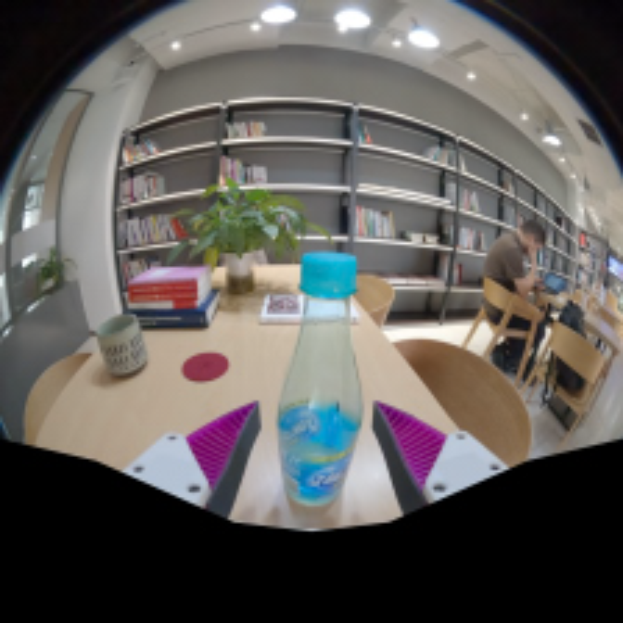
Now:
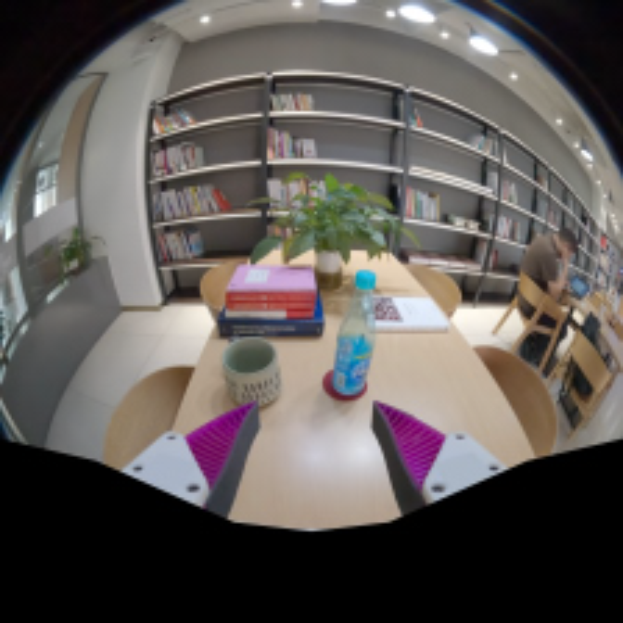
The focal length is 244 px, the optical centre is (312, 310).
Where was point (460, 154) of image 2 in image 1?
[414, 168]
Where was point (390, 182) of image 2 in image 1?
[341, 203]
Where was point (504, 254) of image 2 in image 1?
[470, 267]
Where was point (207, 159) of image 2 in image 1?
[167, 188]
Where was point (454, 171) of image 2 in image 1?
[409, 186]
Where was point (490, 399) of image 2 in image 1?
[401, 390]
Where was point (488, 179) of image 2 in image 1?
[446, 190]
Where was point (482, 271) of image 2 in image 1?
[446, 286]
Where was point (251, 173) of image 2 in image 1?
[206, 202]
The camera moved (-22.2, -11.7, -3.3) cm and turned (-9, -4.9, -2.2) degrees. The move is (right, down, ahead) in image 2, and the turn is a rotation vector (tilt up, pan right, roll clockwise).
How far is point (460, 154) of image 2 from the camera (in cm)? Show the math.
Match in image 1: (414, 168)
Lens distortion: too large to triangulate
Depth by eye ≈ 167.7 cm
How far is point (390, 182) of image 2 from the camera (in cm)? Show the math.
Match in image 1: (341, 203)
Lens distortion: too large to triangulate
Depth by eye ≈ 186.7 cm
